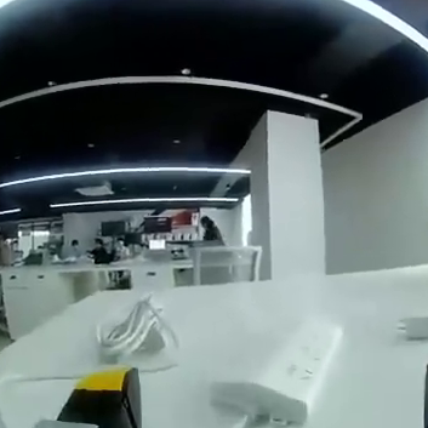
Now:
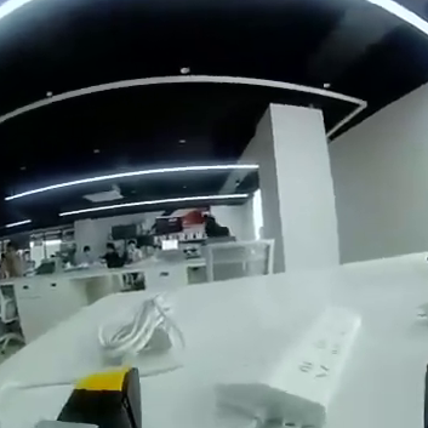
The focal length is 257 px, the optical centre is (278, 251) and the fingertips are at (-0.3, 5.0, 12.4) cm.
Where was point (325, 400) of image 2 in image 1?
[309, 400]
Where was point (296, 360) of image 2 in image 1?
[283, 363]
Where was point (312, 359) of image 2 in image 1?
[297, 363]
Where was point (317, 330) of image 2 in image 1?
[301, 336]
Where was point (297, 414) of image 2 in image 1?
[284, 411]
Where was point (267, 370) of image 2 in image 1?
[257, 371]
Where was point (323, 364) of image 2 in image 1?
[307, 368]
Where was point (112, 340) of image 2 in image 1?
[107, 338]
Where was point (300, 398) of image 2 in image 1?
[287, 397]
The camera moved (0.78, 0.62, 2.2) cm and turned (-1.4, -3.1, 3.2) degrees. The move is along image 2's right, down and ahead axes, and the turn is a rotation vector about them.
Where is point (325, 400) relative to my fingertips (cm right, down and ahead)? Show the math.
Match in image 1: (309, 400)
Lens distortion: too large to triangulate
Depth by eye ≈ 15.5 cm
Right of the camera ≈ 3.3 cm
Down from the camera ≈ 10.4 cm
Offset = (right, down, depth) - fingertips = (3.3, 10.4, 15.5) - (-0.3, 5.0, 12.4) = (3.6, 5.4, 3.1) cm
Is that point where the fingertips would close? no
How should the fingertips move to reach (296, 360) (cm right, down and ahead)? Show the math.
Match in image 1: (283, 363)
Lens distortion: small
With the camera's turn undone = (283, 363) rotated by (1.4, 3.1, -3.2) degrees = (303, 355)
Shift in x = 303 - 296 = 7 px, too small to triangulate
Depth by eye ≈ 20.6 cm
Right of the camera ≈ 1.5 cm
Down from the camera ≈ 9.4 cm
Offset = (right, down, depth) - fingertips = (1.5, 9.4, 20.6) - (-0.3, 5.0, 12.4) = (1.8, 4.4, 8.2) cm
Is that point where the fingertips would close? no
